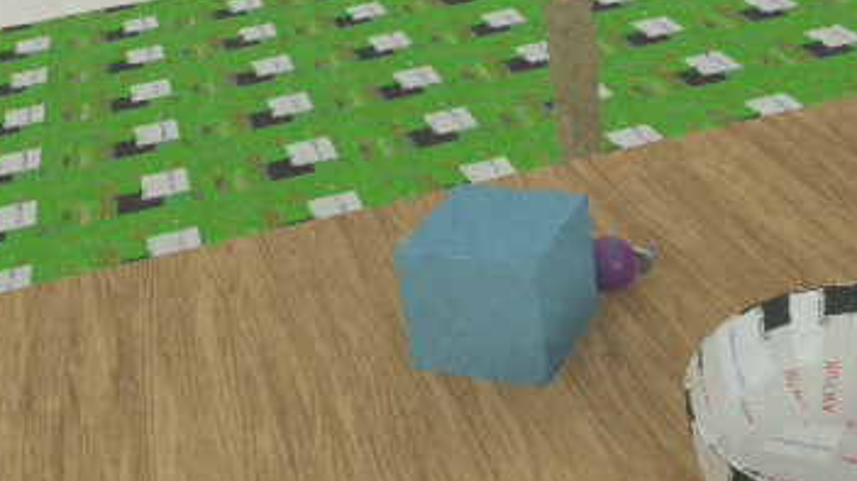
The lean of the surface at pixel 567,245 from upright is 1 deg.
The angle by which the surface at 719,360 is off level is 84 deg.
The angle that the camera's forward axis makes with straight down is 63 deg.
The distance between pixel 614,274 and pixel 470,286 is 128mm.
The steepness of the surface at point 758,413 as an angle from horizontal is 67 deg.
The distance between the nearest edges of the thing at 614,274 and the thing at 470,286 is 6mm.
